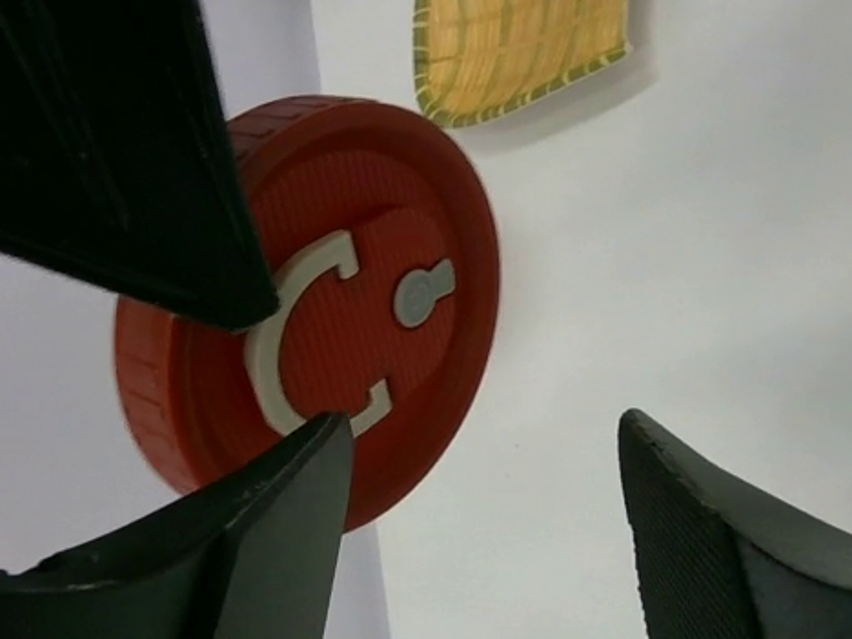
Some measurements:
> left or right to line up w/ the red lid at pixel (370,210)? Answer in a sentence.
Compared with the jaws, the red lid at pixel (370,210) is off to the left.
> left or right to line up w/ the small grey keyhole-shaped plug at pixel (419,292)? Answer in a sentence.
Compared with the jaws, the small grey keyhole-shaped plug at pixel (419,292) is off to the left.
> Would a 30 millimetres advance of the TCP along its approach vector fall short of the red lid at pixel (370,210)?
Yep
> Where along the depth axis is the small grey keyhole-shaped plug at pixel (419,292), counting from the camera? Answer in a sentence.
Along the camera's viewing axis, the small grey keyhole-shaped plug at pixel (419,292) is 188 millimetres out.
